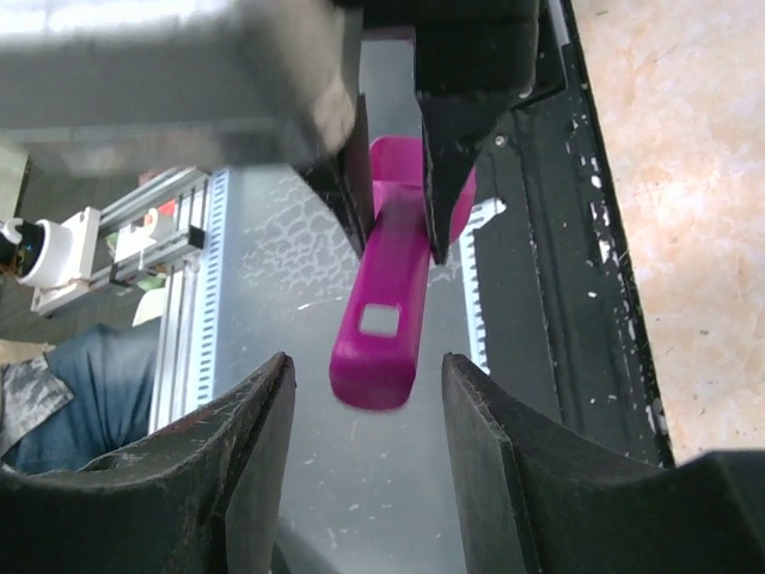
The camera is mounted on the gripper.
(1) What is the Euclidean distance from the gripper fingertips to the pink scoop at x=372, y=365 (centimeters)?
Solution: About 1.6 centimeters
